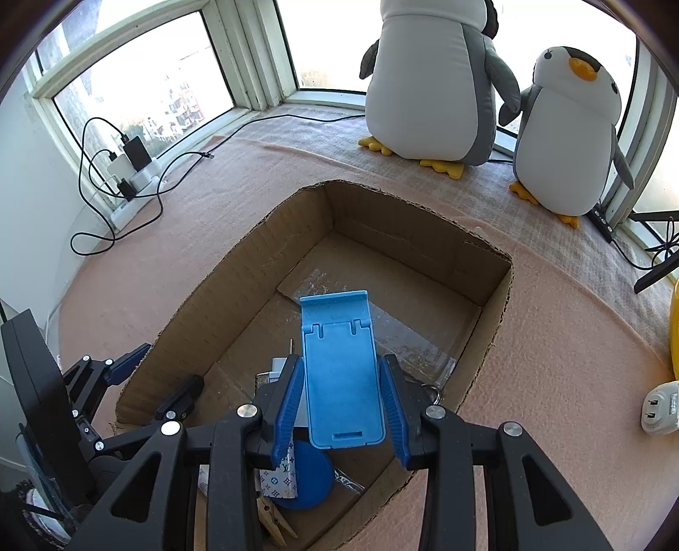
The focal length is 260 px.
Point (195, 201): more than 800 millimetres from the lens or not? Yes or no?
no
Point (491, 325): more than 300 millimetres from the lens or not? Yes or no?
no
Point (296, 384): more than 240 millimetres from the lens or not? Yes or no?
no
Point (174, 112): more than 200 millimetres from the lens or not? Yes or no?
yes
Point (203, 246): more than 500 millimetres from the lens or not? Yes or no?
no
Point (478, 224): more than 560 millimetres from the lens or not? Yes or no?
no
